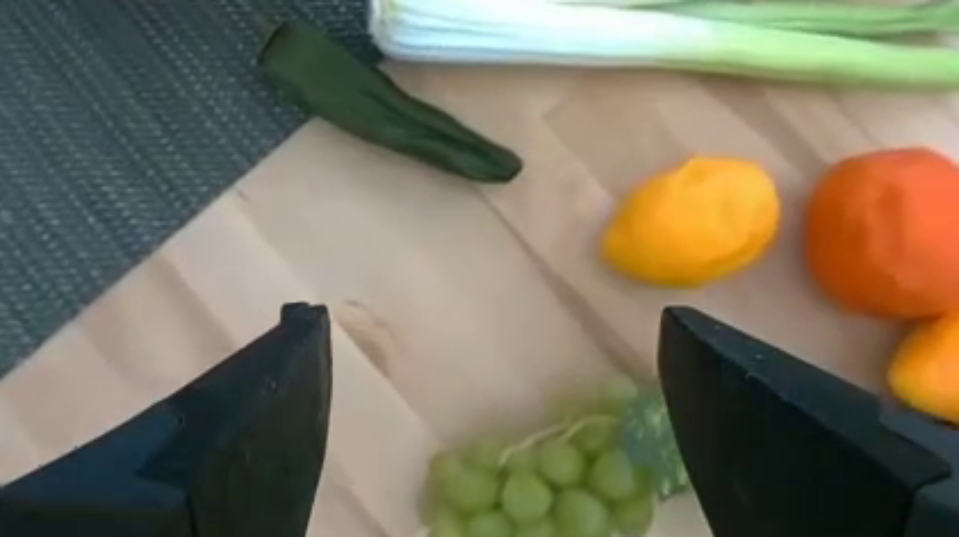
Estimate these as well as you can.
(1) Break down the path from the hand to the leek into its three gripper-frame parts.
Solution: right: 10.2cm, up: 2.1cm and forward: 27.1cm
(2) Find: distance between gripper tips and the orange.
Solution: 26.7cm
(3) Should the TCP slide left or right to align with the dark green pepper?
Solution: left
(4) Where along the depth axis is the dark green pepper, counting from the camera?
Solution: 33.9cm
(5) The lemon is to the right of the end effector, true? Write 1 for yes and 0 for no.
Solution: 1
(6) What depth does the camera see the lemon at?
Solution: 31.3cm
